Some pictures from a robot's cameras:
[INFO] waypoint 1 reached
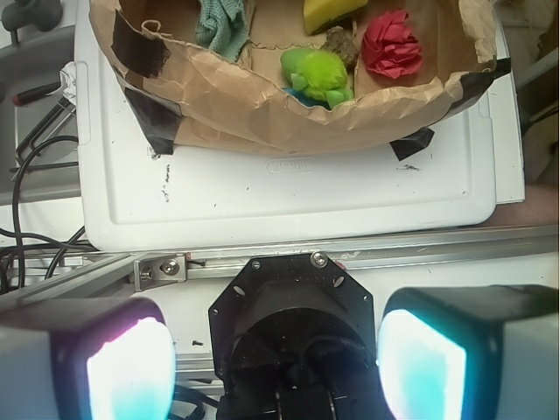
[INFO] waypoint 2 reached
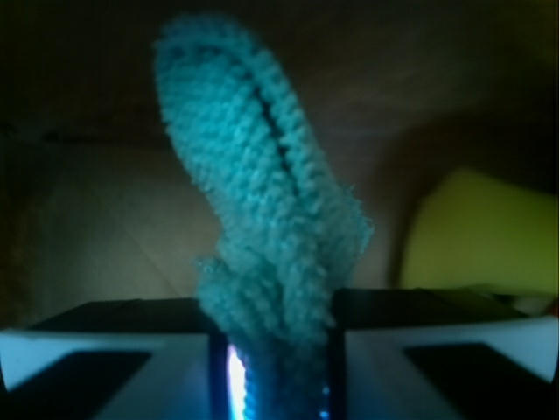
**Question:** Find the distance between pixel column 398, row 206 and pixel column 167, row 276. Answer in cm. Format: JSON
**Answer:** {"estimate_cm": 10.0}

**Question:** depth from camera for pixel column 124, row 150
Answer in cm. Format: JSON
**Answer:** {"estimate_cm": 12.3}

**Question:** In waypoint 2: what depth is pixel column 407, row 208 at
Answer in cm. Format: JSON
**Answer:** {"estimate_cm": 11.8}

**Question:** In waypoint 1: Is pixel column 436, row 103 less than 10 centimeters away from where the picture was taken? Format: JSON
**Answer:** {"estimate": false}

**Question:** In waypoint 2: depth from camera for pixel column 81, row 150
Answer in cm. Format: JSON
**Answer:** {"estimate_cm": 12.2}

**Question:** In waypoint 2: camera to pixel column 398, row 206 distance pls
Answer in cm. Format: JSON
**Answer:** {"estimate_cm": 11.8}

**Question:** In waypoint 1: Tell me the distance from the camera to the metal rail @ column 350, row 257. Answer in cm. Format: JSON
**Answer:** {"estimate_cm": 28.6}

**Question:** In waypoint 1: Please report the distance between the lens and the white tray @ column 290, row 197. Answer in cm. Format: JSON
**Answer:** {"estimate_cm": 29.0}

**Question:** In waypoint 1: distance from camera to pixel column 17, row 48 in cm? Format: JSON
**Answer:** {"estimate_cm": 31.5}

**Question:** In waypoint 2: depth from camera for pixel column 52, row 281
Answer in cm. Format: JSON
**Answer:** {"estimate_cm": 11.8}

